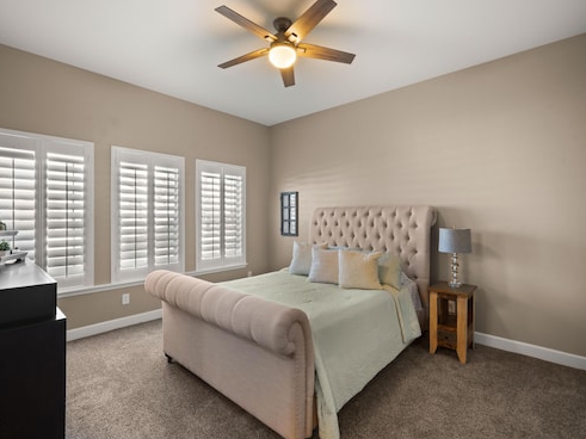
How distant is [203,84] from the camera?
3.64 meters

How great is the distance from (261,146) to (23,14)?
3165 mm

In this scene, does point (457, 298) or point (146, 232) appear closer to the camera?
point (457, 298)

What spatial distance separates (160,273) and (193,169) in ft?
6.29

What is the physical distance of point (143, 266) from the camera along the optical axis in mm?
3796

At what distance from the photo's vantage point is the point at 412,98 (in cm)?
352

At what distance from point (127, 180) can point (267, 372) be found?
2.92 meters

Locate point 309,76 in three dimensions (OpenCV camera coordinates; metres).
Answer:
(0.19, -1.60, 3.40)

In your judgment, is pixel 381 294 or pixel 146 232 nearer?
pixel 381 294

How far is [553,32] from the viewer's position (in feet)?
8.24

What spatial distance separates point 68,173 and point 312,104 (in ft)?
9.88

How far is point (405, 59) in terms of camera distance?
2970mm

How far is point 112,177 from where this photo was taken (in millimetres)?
3547

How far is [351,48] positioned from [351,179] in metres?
1.68

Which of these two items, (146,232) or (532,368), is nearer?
(532,368)

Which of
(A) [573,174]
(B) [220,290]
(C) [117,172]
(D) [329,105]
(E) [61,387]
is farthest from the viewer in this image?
(D) [329,105]

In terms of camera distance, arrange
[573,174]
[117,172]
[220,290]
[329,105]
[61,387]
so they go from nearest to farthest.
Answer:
[61,387] → [220,290] → [573,174] → [117,172] → [329,105]

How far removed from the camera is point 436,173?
3.34 metres

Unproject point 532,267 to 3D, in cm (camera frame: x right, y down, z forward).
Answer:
(225, 45, 275)

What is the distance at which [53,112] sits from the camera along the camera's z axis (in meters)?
3.17

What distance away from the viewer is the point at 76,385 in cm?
245

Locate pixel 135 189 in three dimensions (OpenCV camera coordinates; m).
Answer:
(-1.89, -0.37, 3.72)

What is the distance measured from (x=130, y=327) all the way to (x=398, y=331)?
3.02 m
